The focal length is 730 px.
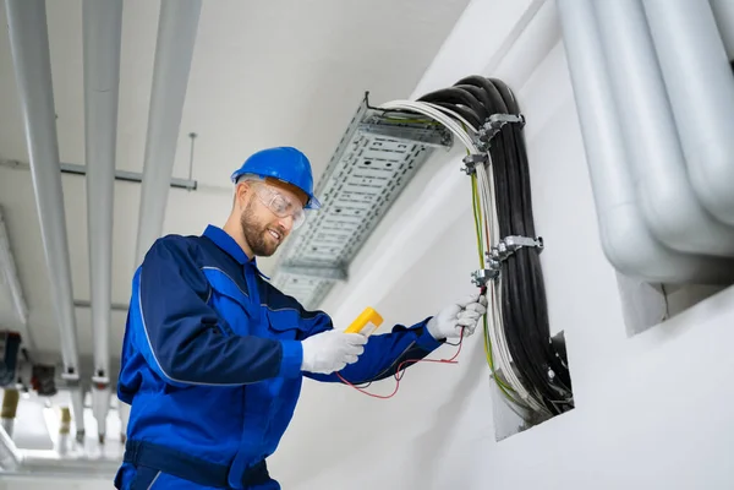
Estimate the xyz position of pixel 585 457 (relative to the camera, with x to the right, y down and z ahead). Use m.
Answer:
(0.38, 0.37, 1.28)

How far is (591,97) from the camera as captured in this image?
114 cm

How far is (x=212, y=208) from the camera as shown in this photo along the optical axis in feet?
10.2

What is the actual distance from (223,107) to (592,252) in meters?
1.53

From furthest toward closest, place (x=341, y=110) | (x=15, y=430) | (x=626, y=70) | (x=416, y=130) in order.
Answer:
(x=15, y=430) > (x=341, y=110) > (x=416, y=130) > (x=626, y=70)

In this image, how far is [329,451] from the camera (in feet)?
9.39

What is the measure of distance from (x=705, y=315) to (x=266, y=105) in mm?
1776

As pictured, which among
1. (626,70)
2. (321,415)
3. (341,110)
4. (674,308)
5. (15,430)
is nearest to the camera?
(626,70)

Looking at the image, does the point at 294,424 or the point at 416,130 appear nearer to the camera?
the point at 416,130

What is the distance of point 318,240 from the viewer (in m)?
2.85

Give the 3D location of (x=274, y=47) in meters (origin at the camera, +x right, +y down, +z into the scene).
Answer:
(-0.28, -0.61, 2.25)

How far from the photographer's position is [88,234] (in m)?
2.64

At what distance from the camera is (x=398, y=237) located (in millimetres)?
2615

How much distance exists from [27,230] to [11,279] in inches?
16.3

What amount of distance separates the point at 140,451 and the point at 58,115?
1.52m

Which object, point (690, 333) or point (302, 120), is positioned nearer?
point (690, 333)

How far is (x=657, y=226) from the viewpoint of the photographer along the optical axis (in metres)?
1.01

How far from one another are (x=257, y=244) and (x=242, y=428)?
0.45 metres

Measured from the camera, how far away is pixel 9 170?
2.83 meters

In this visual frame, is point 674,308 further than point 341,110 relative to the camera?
No

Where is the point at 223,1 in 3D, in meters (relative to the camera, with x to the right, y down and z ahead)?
(-0.41, -0.69, 2.07)

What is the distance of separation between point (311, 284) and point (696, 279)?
7.18 feet

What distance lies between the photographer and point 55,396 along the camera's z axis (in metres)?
4.90
